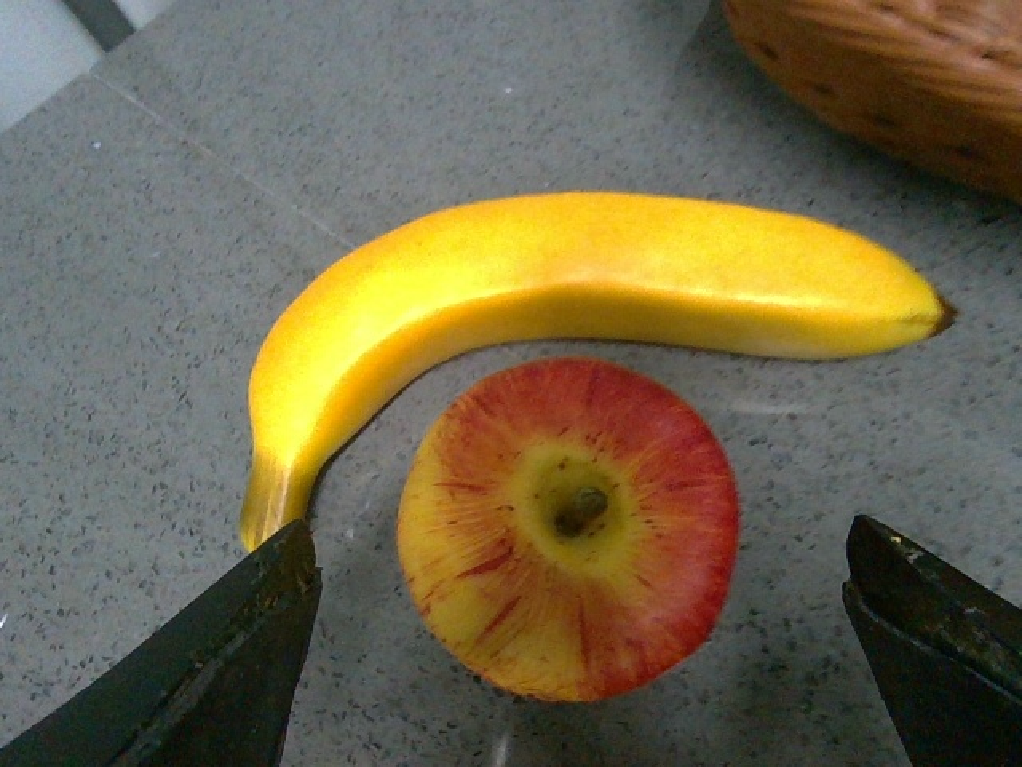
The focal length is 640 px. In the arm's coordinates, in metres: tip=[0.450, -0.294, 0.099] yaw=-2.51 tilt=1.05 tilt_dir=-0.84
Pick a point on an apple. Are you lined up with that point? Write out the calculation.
Apple: pixel (567, 528)
Spot straight below the gripper: (571, 548)
Offset right in the image ≈ -0.001 m
Offset up in the image ≈ 0.004 m
Image right, in the arm's axes = (cos(yaw), sin(yaw)) = (cos(-2.51), sin(-2.51)) = (-0.807, -0.590)
Image up, in the arm's axes = (-sin(yaw), cos(yaw)) = (0.590, -0.807)
Move = offset right × image right + offset up × image up = -0.001 × (-0.807, -0.590) + 0.004 × (0.590, -0.807) = (0.003, -0.003) m
New position = tip + move = (0.450, -0.294) + (0.003, -0.003) = (0.453, -0.297) m
Distance to move = √(0.003² + (-0.003)²) = 0.004 m
Lined up (within 0.02 m)? 0.004 < 0.02, so yes
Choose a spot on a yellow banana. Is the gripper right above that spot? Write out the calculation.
Yellow banana: pixel (561, 296)
Spot straight below the gripper: (571, 548)
Offset right in the image ≈ -0.001 m
Offset up in the image ≈ 0.074 m
Image right, in the arm's axes = (cos(yaw), sin(yaw)) = (cos(-2.51), sin(-2.51)) = (-0.807, -0.590)
Image up, in the arm's axes = (-sin(yaw), cos(yaw)) = (0.590, -0.807)
Move = offset right × image right + offset up × image up = -0.001 × (-0.807, -0.590) + 0.074 × (0.590, -0.807) = (0.044, -0.059) m
New position = tip + move = (0.450, -0.294) + (0.044, -0.059) = (0.494, -0.353) m
Distance to move = √(0.044² + (-0.059)²) = 0.074 m
Lined up (within 0.02 m)? 0.074 ≥ 0.02, so no
